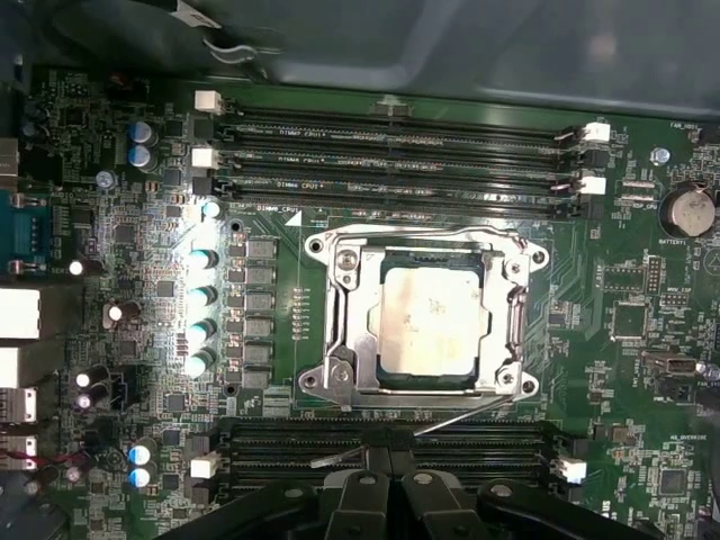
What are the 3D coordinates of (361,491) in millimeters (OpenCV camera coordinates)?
(0, 50, 103)

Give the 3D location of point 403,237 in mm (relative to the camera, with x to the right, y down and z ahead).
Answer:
(18, -16, 185)

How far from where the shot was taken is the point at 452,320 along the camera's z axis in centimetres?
18.3

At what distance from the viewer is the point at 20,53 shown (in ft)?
0.433

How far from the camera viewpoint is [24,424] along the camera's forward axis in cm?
16.6

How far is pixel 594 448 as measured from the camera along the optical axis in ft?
0.663

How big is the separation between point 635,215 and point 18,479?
0.906 ft

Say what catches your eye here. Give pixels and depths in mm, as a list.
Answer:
- cpu (430, 322): 182 mm
- thin metal socket lever (455, 419): 194 mm
- metal-framed socket (339, 339): 183 mm

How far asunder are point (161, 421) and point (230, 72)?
0.470 feet

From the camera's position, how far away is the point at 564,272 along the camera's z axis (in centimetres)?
19.5

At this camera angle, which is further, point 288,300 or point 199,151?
point 288,300

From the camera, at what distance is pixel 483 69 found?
161mm

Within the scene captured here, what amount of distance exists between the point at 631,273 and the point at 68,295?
23.4 centimetres

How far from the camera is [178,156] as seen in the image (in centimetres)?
17.7

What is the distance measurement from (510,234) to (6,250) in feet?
0.645

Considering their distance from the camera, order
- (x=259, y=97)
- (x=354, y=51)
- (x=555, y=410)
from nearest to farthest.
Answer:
(x=354, y=51) < (x=259, y=97) < (x=555, y=410)

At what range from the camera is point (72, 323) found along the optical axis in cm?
17.2

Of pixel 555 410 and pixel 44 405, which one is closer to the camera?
pixel 44 405
